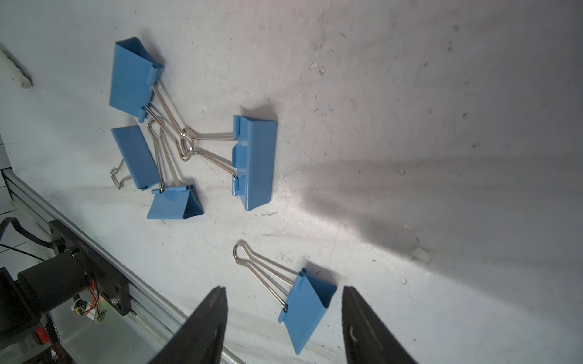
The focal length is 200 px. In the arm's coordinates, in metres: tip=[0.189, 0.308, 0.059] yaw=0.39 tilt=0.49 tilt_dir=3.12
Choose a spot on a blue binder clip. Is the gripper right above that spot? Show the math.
Blue binder clip: at (132, 146)
Going straight down, the gripper lands at: (315, 249)
Offset right in the picture ~ -0.158 m
Offset up in the picture ~ 0.054 m
Picture right, in the arm's axes = (cos(yaw), sin(yaw)) = (cos(0.39), sin(0.39)) = (0.925, 0.380)
Picture up, in the arm's axes = (-sin(yaw), cos(yaw)) = (-0.380, 0.925)
Move = offset right * picture right + offset up * picture up = -0.158 * (0.925, 0.380) + 0.054 * (-0.380, 0.925) = (-0.167, -0.010) m
New position = tip + move = (0.189, 0.308) + (-0.167, -0.010) = (0.022, 0.298) m
Length of the move = sqrt((-0.167)**2 + (-0.010)**2) = 0.167 m
Lined up (within 0.02 m)? 0.167 >= 0.02, so no
